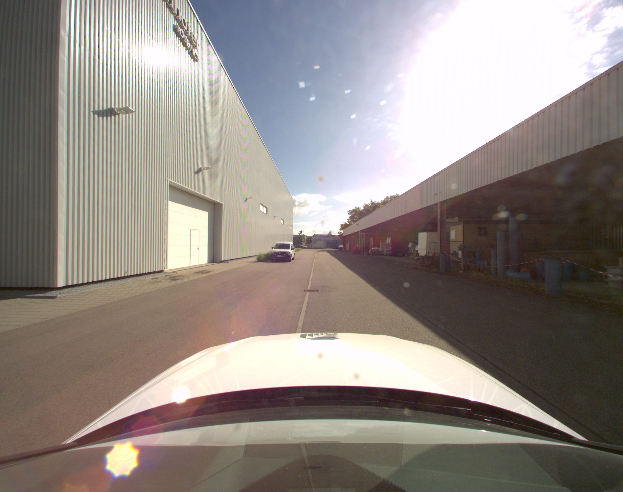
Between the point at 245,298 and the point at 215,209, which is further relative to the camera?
the point at 215,209

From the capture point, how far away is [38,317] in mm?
4442

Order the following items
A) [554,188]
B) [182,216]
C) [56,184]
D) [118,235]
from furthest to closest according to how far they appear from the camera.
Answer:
1. [554,188]
2. [182,216]
3. [118,235]
4. [56,184]

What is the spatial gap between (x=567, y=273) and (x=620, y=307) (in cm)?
465

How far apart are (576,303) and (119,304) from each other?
1089cm

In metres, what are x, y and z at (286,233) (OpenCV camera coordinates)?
(-6.67, -2.50, 52.15)

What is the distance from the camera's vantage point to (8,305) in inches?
205

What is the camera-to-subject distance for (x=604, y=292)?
20.6 feet

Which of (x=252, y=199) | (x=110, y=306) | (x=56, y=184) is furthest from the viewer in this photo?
(x=252, y=199)

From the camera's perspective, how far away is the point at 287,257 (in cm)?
2008

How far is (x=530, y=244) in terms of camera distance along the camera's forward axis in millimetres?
12206

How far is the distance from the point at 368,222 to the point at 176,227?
25.0m

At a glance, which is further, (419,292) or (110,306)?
(419,292)

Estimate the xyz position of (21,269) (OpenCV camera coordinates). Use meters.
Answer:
(-8.21, 0.68, 6.50)

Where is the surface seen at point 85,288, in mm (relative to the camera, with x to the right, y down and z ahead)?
(-6837, 1299, 6928)

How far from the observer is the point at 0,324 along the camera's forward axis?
13.2 feet

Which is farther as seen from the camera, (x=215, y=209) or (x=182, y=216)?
(x=215, y=209)

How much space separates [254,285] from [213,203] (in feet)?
36.2

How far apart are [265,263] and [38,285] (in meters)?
12.2

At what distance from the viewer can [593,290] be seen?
681 centimetres

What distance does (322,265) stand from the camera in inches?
703

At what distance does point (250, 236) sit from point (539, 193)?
79.0 feet

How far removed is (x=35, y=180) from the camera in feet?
21.3
